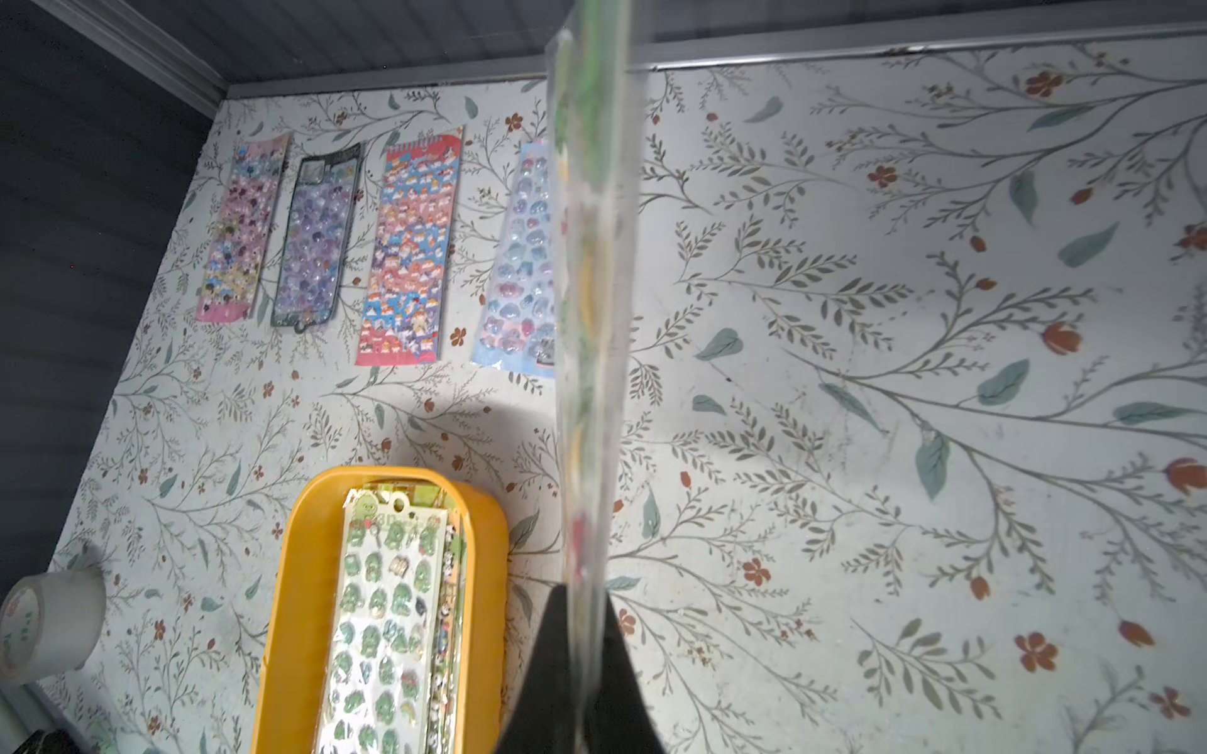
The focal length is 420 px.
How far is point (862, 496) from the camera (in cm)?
24.4
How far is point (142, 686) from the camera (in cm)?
42.3
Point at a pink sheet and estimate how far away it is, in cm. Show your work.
Position in the image: (241, 228)
Edges: (220, 323), (262, 140)
Apparent size = √((262 − 220)² + (323 − 140)²) = 188 px
Real size ≈ 22.1 cm
Distance from the camera = focal length × real size / apparent size = 420 × 22.1 / 188 = 49.4 cm
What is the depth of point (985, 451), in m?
0.228
